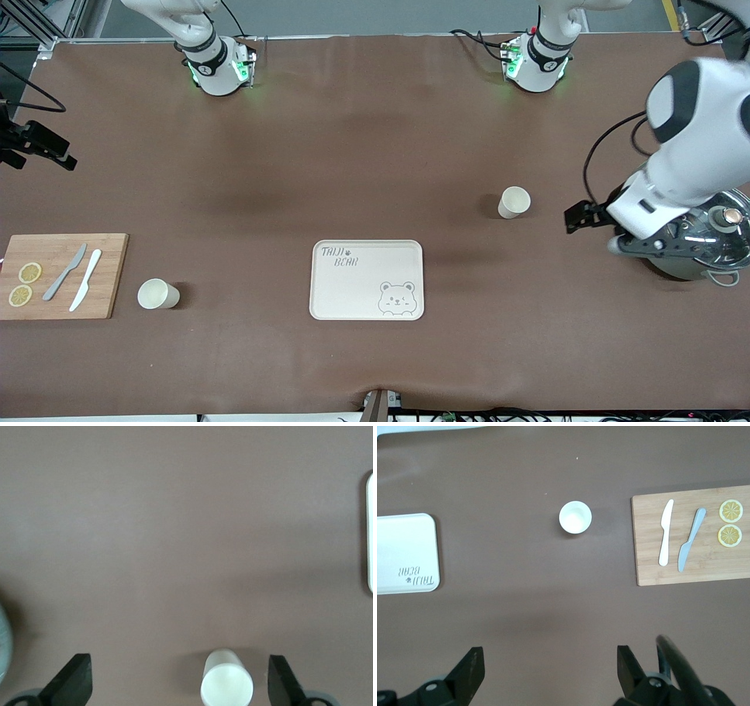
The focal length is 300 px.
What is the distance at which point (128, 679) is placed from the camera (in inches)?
21.08

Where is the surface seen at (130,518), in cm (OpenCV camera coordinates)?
(-9.2, -8.0, 49.8)

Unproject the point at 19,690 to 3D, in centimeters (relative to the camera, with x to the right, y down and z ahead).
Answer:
(-29.5, 22.0, 54.4)

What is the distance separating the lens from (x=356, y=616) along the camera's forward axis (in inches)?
19.98

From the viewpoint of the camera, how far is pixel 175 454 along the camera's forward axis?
483mm

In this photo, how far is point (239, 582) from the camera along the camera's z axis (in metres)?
0.507

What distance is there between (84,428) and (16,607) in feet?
1.055

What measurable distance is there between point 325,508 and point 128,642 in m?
0.403

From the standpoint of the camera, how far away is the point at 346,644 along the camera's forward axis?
0.515 metres

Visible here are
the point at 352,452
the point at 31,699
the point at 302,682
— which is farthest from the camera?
the point at 302,682

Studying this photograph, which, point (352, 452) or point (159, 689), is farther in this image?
point (159, 689)

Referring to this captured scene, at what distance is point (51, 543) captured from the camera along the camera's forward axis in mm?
508

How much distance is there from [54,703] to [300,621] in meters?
0.467

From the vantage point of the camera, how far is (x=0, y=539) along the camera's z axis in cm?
50.9

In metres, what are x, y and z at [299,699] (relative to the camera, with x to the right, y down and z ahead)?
(0.043, 0.051, 0.113)

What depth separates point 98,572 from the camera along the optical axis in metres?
0.512

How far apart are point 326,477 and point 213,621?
30.5 cm

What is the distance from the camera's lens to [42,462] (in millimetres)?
491

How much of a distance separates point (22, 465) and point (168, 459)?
0.237m

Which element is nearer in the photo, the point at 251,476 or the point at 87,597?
the point at 251,476

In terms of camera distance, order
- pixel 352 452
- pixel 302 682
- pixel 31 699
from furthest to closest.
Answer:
pixel 302 682, pixel 352 452, pixel 31 699

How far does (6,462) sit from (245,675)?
504 millimetres

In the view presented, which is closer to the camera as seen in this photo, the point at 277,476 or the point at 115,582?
the point at 277,476
